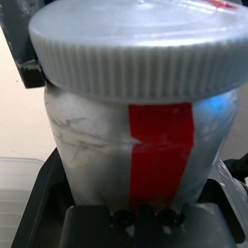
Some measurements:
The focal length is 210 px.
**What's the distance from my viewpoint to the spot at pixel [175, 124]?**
2.3 inches

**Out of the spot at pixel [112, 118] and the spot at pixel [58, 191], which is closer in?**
the spot at pixel [112, 118]

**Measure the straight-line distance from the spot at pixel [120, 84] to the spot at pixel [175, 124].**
0.8 inches

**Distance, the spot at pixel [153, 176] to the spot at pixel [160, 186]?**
0.2 inches

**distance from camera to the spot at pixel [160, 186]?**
2.7 inches

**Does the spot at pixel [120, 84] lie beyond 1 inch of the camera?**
yes

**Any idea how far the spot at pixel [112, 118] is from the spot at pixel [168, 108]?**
0.6 inches

